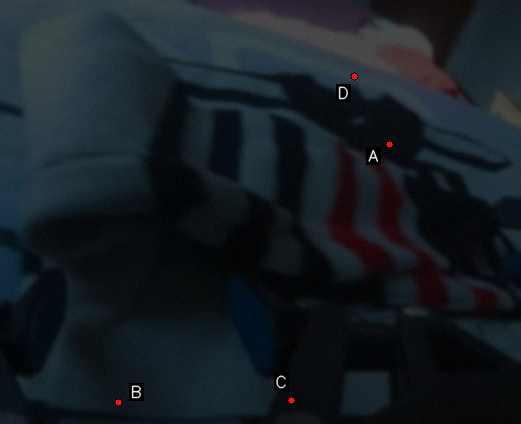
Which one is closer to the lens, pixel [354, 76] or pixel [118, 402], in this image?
pixel [118, 402]
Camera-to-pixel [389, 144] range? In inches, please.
15.4
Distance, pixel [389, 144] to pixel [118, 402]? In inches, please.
11.9
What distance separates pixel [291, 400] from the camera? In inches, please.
2.9
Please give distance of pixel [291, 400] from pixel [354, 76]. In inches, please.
17.7
